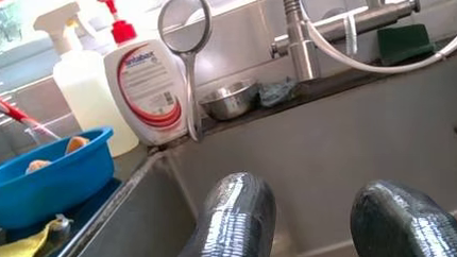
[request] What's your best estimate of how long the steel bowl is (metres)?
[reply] 0.070
